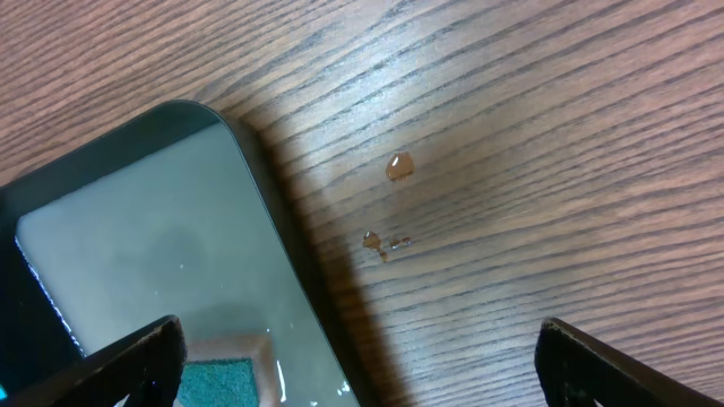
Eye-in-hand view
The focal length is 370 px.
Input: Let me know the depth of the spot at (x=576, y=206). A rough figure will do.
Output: 7 in
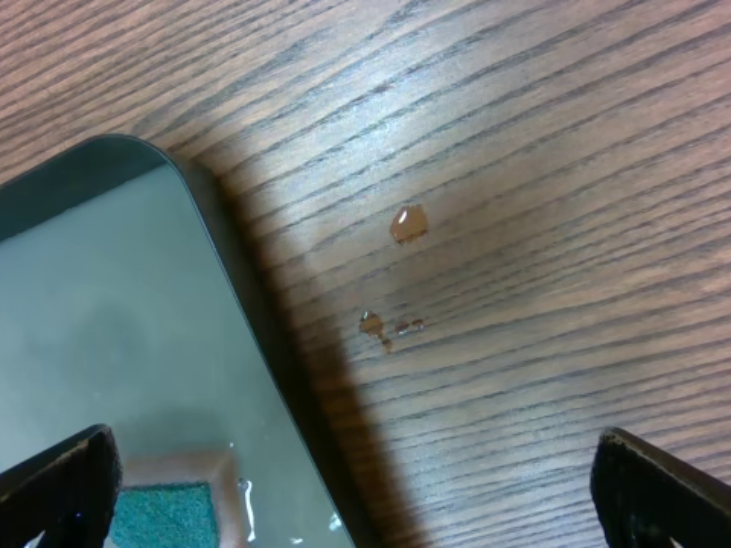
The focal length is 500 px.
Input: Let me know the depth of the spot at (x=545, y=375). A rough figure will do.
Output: 8 in
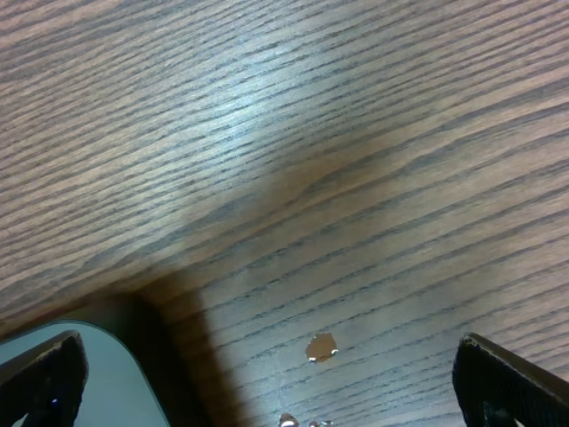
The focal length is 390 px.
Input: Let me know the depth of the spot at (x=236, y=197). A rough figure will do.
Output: 6 in
